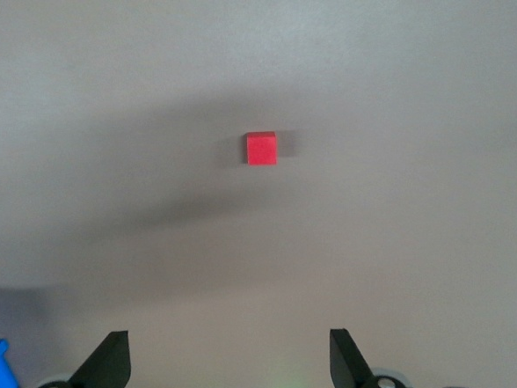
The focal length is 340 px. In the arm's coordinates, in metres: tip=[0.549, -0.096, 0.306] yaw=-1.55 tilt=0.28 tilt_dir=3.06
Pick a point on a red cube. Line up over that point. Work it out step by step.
Red cube: pixel (261, 149)
Where the gripper would land: (248, 166)
Error right in the image ≈ 0.017 m
Error up in the image ≈ 0.029 m
Image right, in the arm's axes = (cos(yaw), sin(yaw)) = (cos(-1.55), sin(-1.55)) = (0.021, -1.000)
Image up, in the arm's axes = (-sin(yaw), cos(yaw)) = (1.000, 0.021)
Move = error right * image right + error up * image up = 0.017 * (0.021, -1.000) + 0.029 * (1.000, 0.021) = (0.029, -0.016) m
New position = tip + move = (0.549, -0.096) + (0.029, -0.016) = (0.578, -0.112) m
Length of the move = sqrt(0.029^2 + (-0.016)^2) = 0.033 m
Lined up before moving (within 0.02 m)? 0.033 >= 0.02, so no
